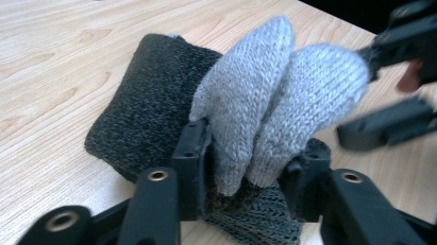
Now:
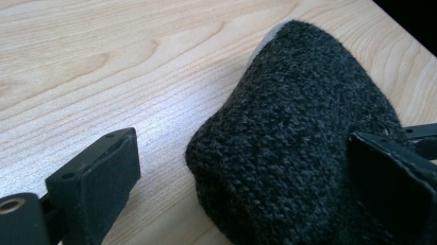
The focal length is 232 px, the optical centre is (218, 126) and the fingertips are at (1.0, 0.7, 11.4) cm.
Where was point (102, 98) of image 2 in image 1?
[75, 113]
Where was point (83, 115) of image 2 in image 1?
[63, 125]
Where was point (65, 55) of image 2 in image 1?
[48, 94]
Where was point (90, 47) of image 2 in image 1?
[64, 86]
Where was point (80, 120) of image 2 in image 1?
[61, 129]
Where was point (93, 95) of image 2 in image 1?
[68, 114]
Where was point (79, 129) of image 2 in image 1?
[61, 134]
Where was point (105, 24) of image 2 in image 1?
[72, 70]
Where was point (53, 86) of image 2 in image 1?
[42, 113]
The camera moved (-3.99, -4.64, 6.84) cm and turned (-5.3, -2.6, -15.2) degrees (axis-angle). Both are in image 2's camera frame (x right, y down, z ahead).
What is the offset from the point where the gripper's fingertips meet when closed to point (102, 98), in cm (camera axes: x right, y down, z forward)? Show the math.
Match in image 1: (75, 113)
Lens distortion: small
Without the rotation = (75, 113) rotated by (5.3, 2.6, 15.2) degrees = (98, 57)
Shift in y = 57 - 98 = -41 px
Pixels from centre = 57 - 126 = -69 px
Depth = (focal length * move down - pixels from centre * move ahead) / shift = (232 * (-4.64) - (-69) * 6.84) / (-41) = (-1076.48 - (-471.96)) / (-41) = -604.52 / (-41) = 14.7 cm
Right of the camera = (x - centre x) * depth / focal length = (102 - 218) * 14.7 / 232 = -7.3 cm
Down from the camera = (y - centre y) * depth / focal length = (98 - 126) * 14.7 / 232 = -1.8 cm
From the fingertips = (right, down, depth) - fingertips = (-7.3, -1.8, 14.7) - (1.0, 0.7, 11.4) = (-8.3, -2.5, 3.3) cm
Is that point where the fingertips would close? no
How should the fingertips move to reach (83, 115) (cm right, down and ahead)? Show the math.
Match in image 1: (63, 125)
Lens distortion: small
Without the rotation = (63, 125) rotated by (5.3, 2.6, 15.2) degrees = (84, 65)
Shift in y = 65 - 115 = -50 px
Pixels from centre = 65 - 126 = -61 px
Depth = (focal length * move down - pixels from centre * move ahead) / shift = (232 * (-4.64) - (-61) * 6.84) / (-50) = (-1076.48 - (-417.24)) / (-50) = -659.24 / (-50) = 13.2 cm
Right of the camera = (x - centre x) * depth / focal length = (83 - 218) * 13.2 / 232 = -7.7 cm
Down from the camera = (y - centre y) * depth / focal length = (115 - 126) * 13.2 / 232 = -0.6 cm
From the fingertips = (right, down, depth) - fingertips = (-7.7, -0.6, 13.2) - (1.0, 0.7, 11.4) = (-8.7, -1.3, 1.8) cm
Is that point where the fingertips would close? no
